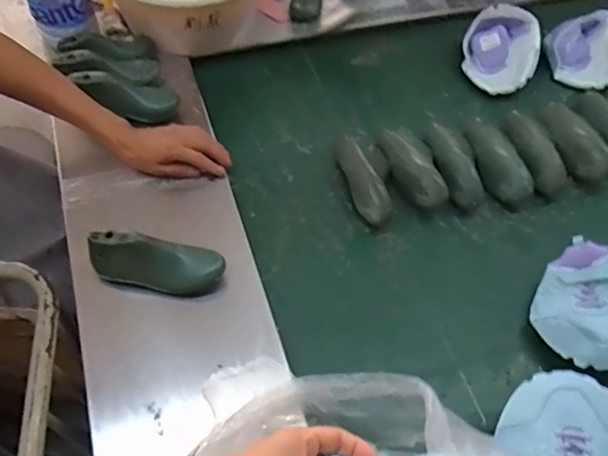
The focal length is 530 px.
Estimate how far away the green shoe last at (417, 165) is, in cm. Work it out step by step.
Opposite edges: (392, 130), (434, 210)
Actual size ≈ 14.3 cm
Size in pixels = √((434 − 392)² + (210 − 130)²) = 90 px
Depth = focal length × actual size / size in pixels = 530 × 14.3 / 90 = 84.2 cm
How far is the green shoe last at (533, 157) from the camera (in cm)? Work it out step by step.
Opposite edges: (514, 111), (559, 194)
Actual size ≈ 15.4 cm
Size in pixels = √((559 − 514)² + (194 − 111)²) = 94 px
Depth = focal length × actual size / size in pixels = 530 × 15.4 / 94 = 86.8 cm
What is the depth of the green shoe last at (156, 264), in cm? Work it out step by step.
Opposite edges: (88, 251), (223, 278)
Actual size ≈ 17.9 cm
Size in pixels = √((223 − 88)² + (278 − 251)²) = 138 px
Depth = focal length × actual size / size in pixels = 530 × 17.9 / 138 = 68.7 cm
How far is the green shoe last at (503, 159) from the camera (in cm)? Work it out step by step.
Opposite edges: (472, 120), (521, 204)
Actual size ≈ 15.8 cm
Size in pixels = √((521 − 472)² + (204 − 120)²) = 97 px
Depth = focal length × actual size / size in pixels = 530 × 15.8 / 97 = 86.3 cm
